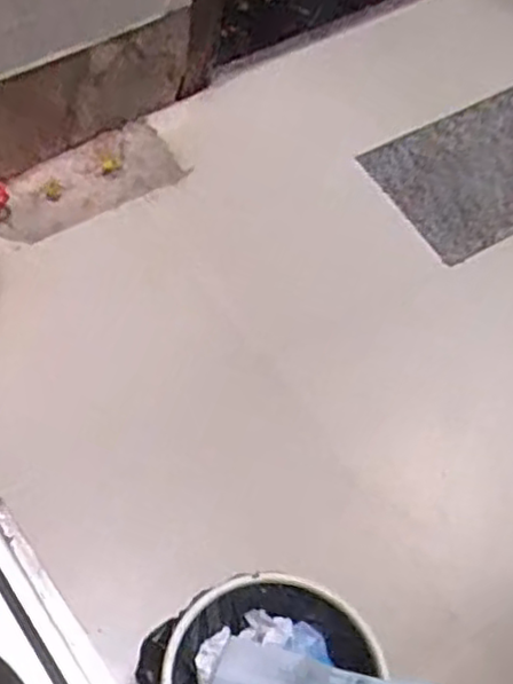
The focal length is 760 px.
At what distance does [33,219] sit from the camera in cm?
144.1

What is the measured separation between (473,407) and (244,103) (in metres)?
0.712

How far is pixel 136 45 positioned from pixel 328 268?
0.513 meters

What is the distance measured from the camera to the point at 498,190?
1594mm

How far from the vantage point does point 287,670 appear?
0.856 meters

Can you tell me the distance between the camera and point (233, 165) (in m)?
1.515

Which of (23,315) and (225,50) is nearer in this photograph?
(23,315)

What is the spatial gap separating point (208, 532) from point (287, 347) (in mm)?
377

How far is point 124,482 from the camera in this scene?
1321 mm

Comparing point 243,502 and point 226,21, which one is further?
point 226,21

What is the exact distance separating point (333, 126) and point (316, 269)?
1.039 feet

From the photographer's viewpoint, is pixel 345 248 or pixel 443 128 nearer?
pixel 345 248

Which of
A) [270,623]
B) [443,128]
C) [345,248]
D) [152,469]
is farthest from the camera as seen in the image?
[443,128]

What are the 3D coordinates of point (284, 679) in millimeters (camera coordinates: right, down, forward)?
(35, 389, 843)

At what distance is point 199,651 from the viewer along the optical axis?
930 millimetres

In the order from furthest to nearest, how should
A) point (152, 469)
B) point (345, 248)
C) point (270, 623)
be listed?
point (345, 248), point (152, 469), point (270, 623)

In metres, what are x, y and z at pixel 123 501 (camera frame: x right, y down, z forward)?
(-0.236, 0.281, 1.318)

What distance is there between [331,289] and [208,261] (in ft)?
0.764

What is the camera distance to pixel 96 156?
152.1 cm

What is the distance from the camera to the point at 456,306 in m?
1.516

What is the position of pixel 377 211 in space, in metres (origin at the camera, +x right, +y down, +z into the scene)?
(0.213, -0.227, 1.533)

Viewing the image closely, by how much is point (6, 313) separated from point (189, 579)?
584mm

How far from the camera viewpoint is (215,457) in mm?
1398
